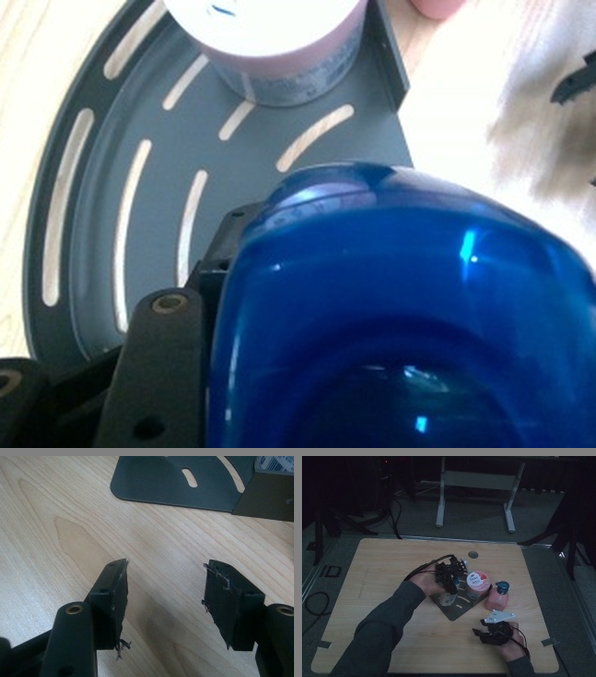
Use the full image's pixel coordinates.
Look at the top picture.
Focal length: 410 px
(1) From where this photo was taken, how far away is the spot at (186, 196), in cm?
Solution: It's 24 cm away.
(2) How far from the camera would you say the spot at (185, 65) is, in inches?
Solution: Roughly 10 in from the viewpoint.
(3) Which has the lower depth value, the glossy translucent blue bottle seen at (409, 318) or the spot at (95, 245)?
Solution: The glossy translucent blue bottle seen at (409, 318), I think.
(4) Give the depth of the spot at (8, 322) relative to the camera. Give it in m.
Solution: I'd estimate 0.25 m.
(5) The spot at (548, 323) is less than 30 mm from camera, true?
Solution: no
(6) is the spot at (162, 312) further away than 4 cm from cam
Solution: yes
